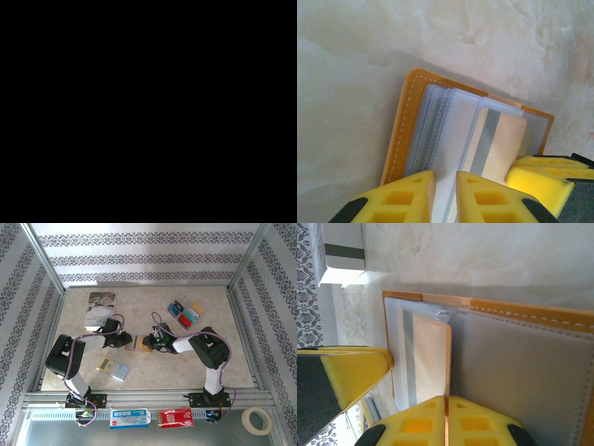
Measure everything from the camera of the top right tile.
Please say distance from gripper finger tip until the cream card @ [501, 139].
48 millimetres
